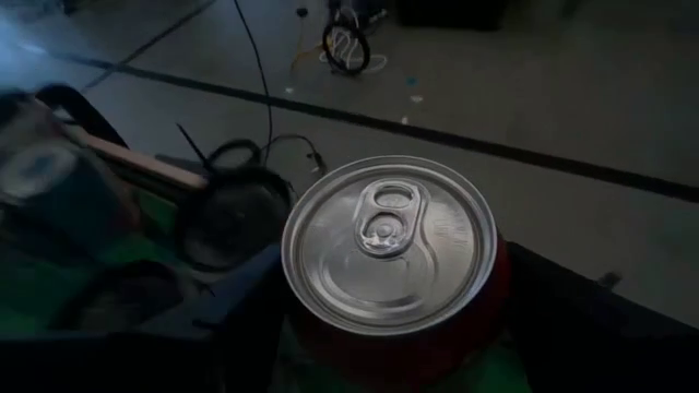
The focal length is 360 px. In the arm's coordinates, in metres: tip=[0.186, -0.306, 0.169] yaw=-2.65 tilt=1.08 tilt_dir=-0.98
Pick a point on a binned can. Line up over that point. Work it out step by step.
Binned can: pixel (397, 265)
Where the gripper would land: (386, 258)
Error right in the picture ≈ 0.003 m
Error up in the picture ≈ -0.019 m
Picture right, in the arm's axes = (cos(yaw), sin(yaw)) = (cos(-2.65), sin(-2.65)) = (-0.882, -0.472)
Picture up, in the arm's axes = (-sin(yaw), cos(yaw)) = (0.472, -0.882)
Move = error right · picture right + error up · picture up = 0.003 · (-0.882, -0.472) + (-0.019) · (0.472, -0.882) = (-0.012, 0.015) m
Target = tip + move = (0.186, -0.306) + (-0.012, 0.015) = (0.174, -0.291) m
Length of the move = √((-0.012)² + 0.015²) = 0.019 m
Lined up before moving (within 0.02 m)? 0.019 < 0.02, so yes
